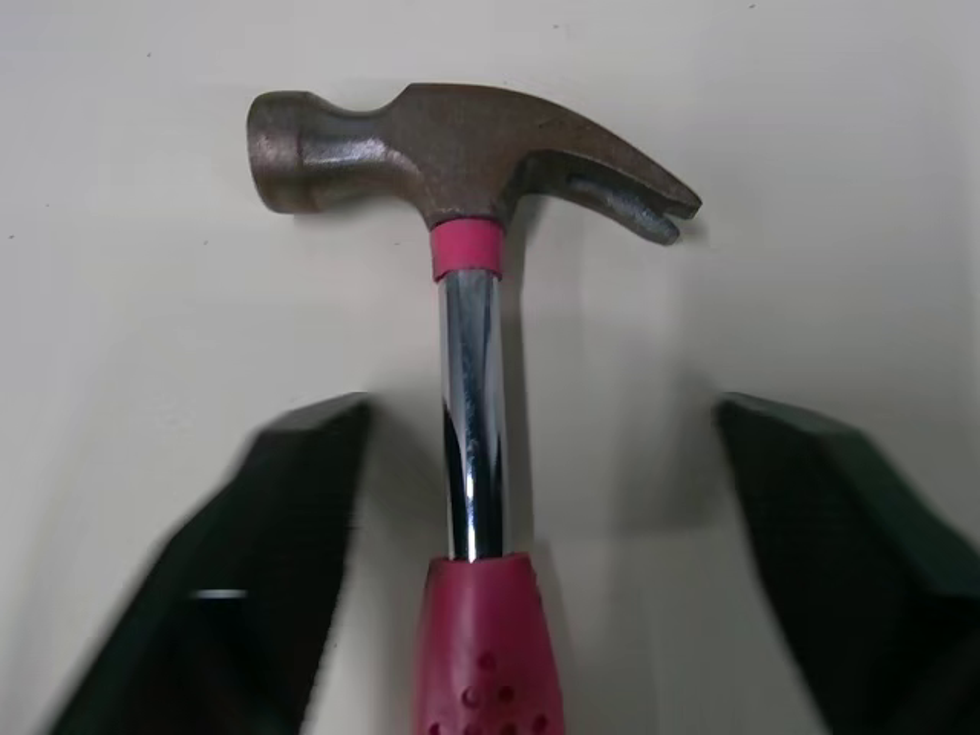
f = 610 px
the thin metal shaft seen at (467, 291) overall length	4.4 cm
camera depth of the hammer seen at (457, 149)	9.5 cm
